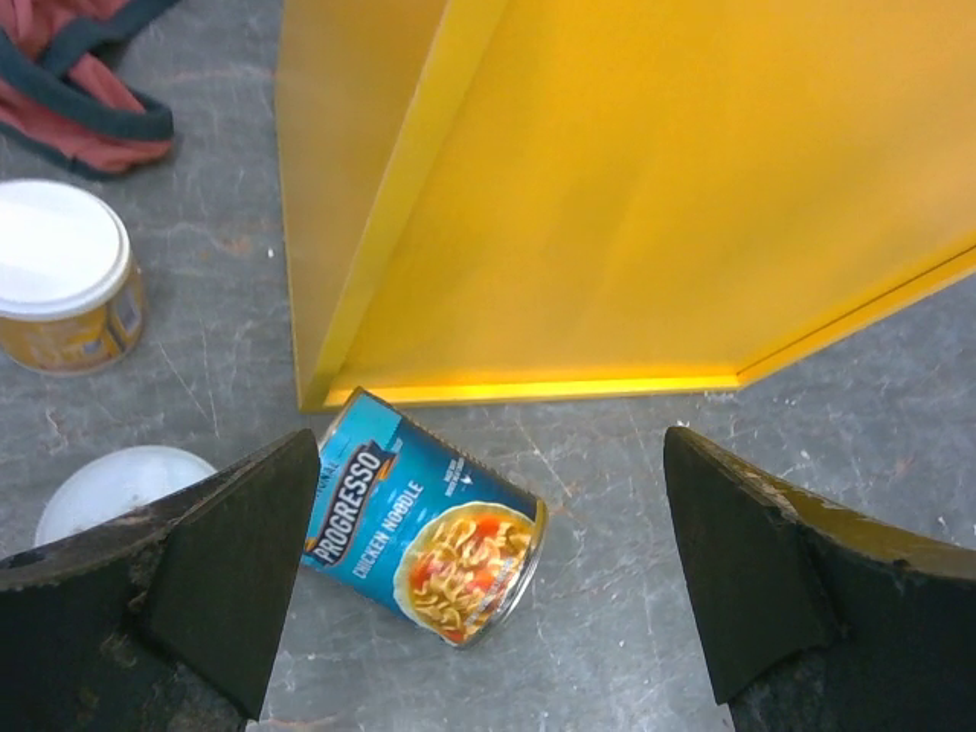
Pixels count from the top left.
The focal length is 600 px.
how far r the fingers from the tin located at column 415, row 525
I need it in cm. Return JSON.
=> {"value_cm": 12.1}
how far r the fingers from the white lid located at column 66, row 255
I need it in cm. Return JSON.
=> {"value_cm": 21.8}
